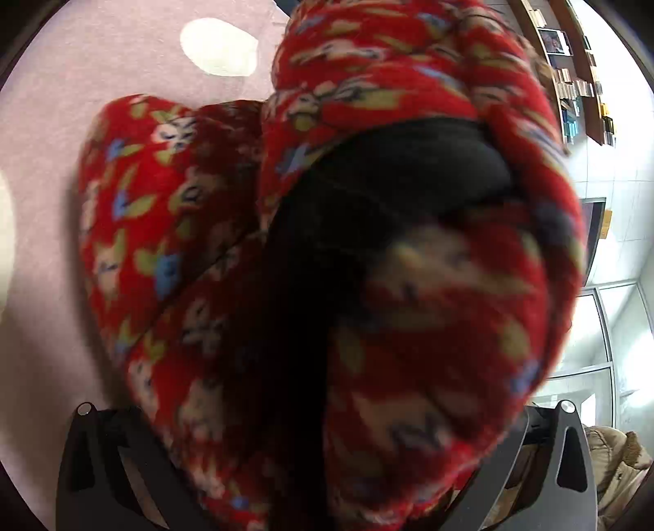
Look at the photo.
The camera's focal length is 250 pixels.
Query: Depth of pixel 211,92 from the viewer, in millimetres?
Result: About 121 millimetres
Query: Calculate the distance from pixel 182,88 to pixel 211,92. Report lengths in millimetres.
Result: About 22 millimetres
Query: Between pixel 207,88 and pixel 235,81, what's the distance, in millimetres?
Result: About 30 millimetres
